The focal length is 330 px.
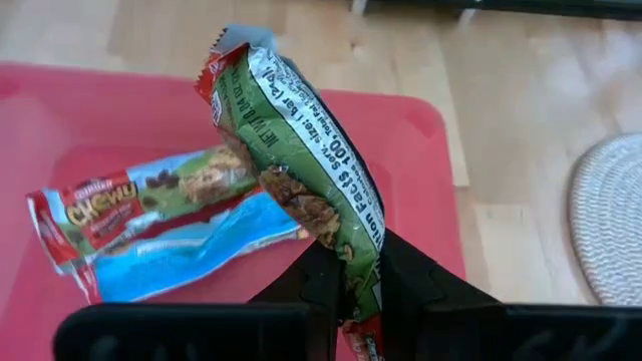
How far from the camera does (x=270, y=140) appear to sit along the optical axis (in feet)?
0.245

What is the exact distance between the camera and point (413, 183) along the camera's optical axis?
0.724ft

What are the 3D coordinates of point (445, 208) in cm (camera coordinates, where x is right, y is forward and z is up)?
(6.8, 18.2, -1.4)

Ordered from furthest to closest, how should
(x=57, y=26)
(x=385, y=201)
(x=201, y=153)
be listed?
(x=57, y=26)
(x=385, y=201)
(x=201, y=153)

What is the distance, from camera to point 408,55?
0.310m

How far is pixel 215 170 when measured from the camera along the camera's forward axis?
8.05 inches

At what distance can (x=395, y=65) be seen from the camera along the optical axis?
0.303 m

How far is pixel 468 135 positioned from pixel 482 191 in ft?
0.169

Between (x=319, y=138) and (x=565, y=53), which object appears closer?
(x=319, y=138)

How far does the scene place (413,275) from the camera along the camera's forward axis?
0.228 feet

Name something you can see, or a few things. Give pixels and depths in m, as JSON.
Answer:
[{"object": "green bar", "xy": [300, 150], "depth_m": 0.073}, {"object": "red-and-blue bar", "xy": [150, 217], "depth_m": 0.189}]

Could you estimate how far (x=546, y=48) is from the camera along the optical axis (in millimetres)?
335

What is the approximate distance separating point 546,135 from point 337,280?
30.1 centimetres

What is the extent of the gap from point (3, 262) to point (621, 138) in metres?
0.460

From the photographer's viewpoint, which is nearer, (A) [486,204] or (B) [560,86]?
(A) [486,204]

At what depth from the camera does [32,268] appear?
0.594ft

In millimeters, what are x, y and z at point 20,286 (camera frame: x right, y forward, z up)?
(-165, 175, -56)

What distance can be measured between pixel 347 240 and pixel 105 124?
0.653 ft
